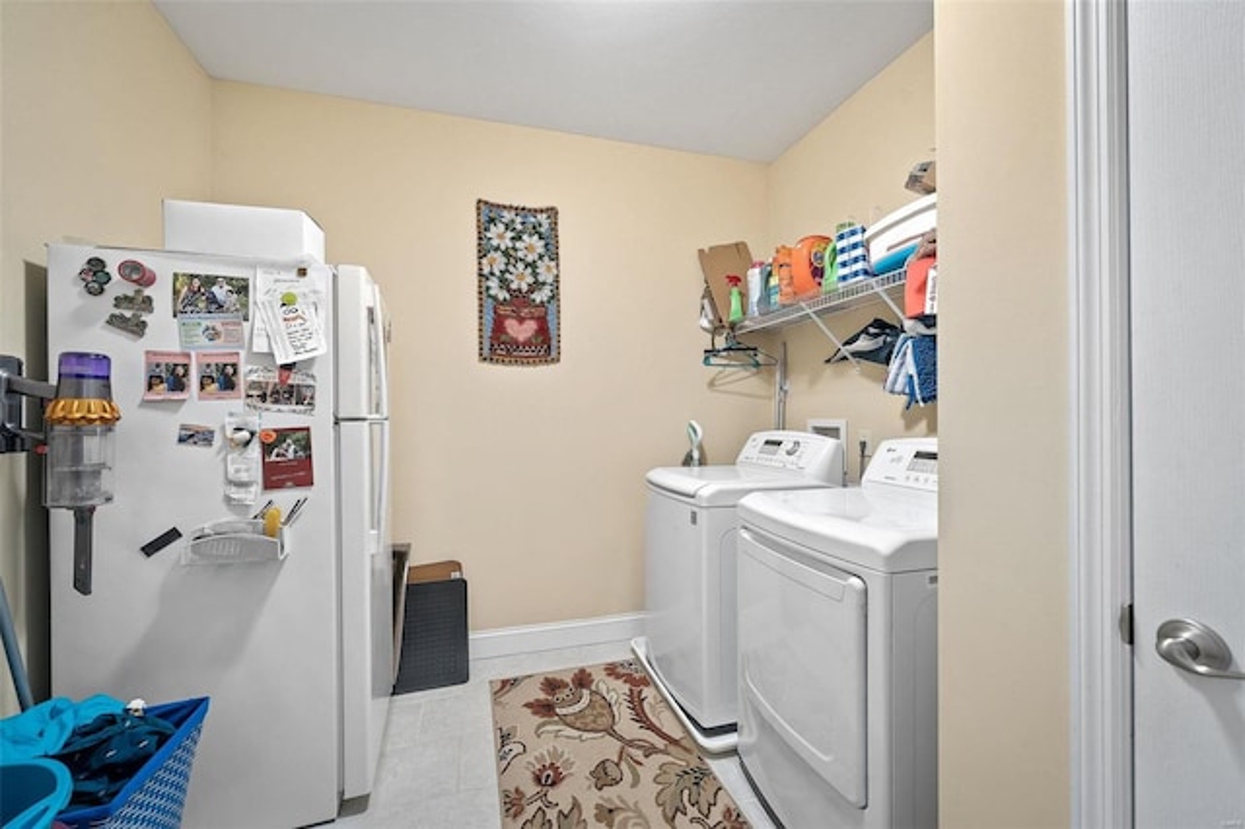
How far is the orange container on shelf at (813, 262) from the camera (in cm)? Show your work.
Endpoints: (814, 234), (800, 298)
Physical size ≈ 26.9 cm
Size in the image = sqrt((814 - 800)^2 + (298 - 234)^2) = 66 px
Focal length ≈ 500 px
Depth = focal length * physical size / size in the image = 500 * 26.9 / 66 = 203.8 cm
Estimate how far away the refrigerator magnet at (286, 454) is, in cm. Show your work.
Endpoints: (287, 427), (287, 490)
Physical size ≈ 17.2 cm
Size in the image = 490 - 427 = 63 px
Depth = focal length * physical size / size in the image = 500 * 17.2 / 63 = 136.5 cm
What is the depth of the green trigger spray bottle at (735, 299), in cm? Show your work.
Endpoints: (735, 275), (736, 324)
Physical size ≈ 25.4 cm
Size in the image = sqrt((736 - 735)^2 + (324 - 275)^2) = 49 px
Depth = focal length * physical size / size in the image = 500 * 25.4 / 49 = 259.2 cm
